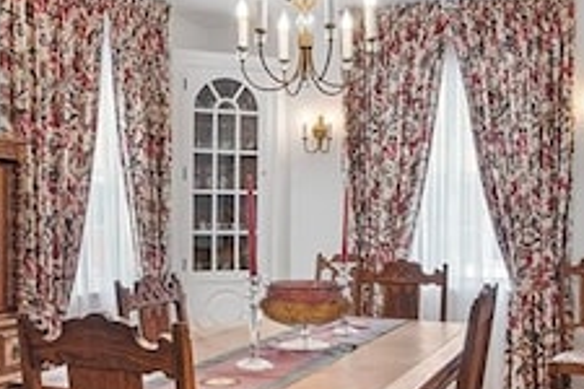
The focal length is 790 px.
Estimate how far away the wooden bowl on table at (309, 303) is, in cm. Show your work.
Endpoints: (259, 303), (348, 303)
Physical span: about 27.7 cm
Span in pixels = 348 - 259 = 89 px
Distance from the camera = focal length * physical span / span in pixels = 790 * 27.7 / 89 = 245.9 cm
